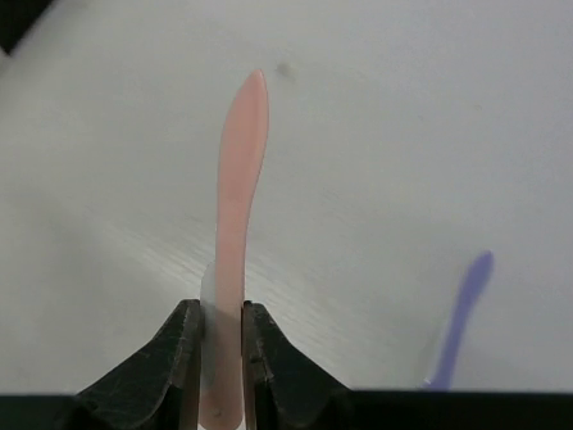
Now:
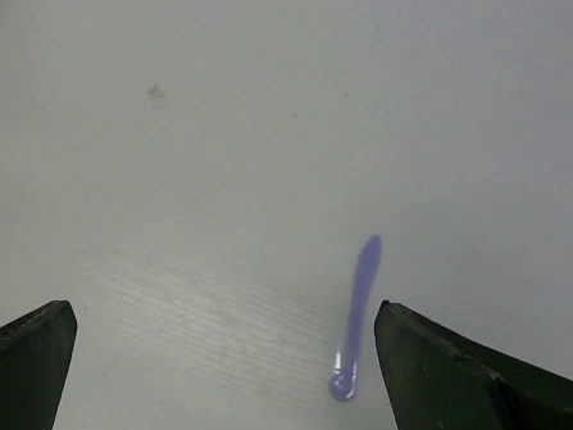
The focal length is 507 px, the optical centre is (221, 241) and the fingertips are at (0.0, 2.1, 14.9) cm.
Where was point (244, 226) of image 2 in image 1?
[355, 220]
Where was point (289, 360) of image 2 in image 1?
[381, 358]
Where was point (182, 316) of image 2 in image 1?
[281, 296]
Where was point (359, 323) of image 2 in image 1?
[458, 337]
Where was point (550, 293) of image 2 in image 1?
out of view
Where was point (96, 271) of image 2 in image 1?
[200, 237]
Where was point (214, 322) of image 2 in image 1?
[312, 308]
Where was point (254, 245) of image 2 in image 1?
[363, 240]
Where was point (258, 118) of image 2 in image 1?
[386, 114]
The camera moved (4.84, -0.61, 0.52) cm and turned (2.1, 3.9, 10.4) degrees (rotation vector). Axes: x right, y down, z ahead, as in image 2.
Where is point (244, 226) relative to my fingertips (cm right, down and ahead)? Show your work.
In image 1: (355, 220)
Lens distortion: small
Corrected for the turn = (355, 220) rotated by (-2.1, -3.9, -10.4) degrees = (314, 218)
Parallax in x = 314 - 244 = 70 px
Pixels from centre = 314 - 221 = 93 px
Depth = (focal length * move right - pixels from centre * move ahead) / parallax = (507 * 4.84 - 93 * 0.52) / 70 = (2453.88 - 48.36) / 70 = 2405.52 / 70 = 34.4 cm
Right of the camera = (x - centre x) * depth / focal length = (244 - 221) * 34.4 / 507 = 1.6 cm
Down from the camera = (y - centre y) * depth / focal length = (226 - 241) * 34.4 / 507 = -1.0 cm
Offset = (right, down, depth) - fingertips = (1.6, -1.0, 34.4) - (0.0, 2.1, 14.9) = (1.6, -3.1, 19.5) cm
Between the fingers? no
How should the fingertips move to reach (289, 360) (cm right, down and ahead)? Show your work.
In image 1: (381, 358)
Lens distortion: small
Corrected for the turn = (381, 358) rotated by (-2.1, -3.9, -10.4) degrees = (365, 348)
Parallax in x = 365 - 289 = 76 px
Pixels from centre = 365 - 221 = 144 px
Depth = (focal length * move right - pixels from centre * move ahead) / parallax = (507 * 4.84 - 144 * 0.52) / 76 = (2453.88 - 74.88) / 76 = 2379 / 76 = 31.3 cm
Right of the camera = (x - centre x) * depth / focal length = (289 - 221) * 31.3 / 507 = 4.2 cm
Down from the camera = (y - centre y) * depth / focal length = (360 - 241) * 31.3 / 507 = 7.3 cm
Offset = (right, down, depth) - fingertips = (4.2, 7.3, 31.3) - (0.0, 2.1, 14.9) = (4.2, 5.2, 16.4) cm
Between the fingers? no
